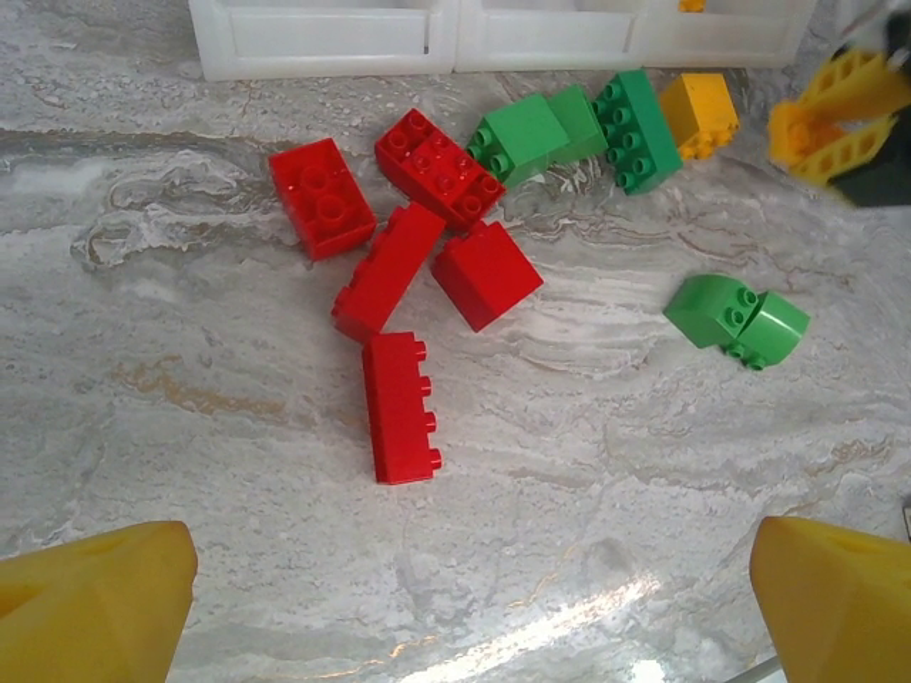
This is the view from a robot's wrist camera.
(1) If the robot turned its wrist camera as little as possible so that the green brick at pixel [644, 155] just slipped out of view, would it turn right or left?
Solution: Left.
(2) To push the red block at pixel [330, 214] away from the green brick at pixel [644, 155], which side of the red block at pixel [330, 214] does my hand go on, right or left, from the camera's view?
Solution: Right.
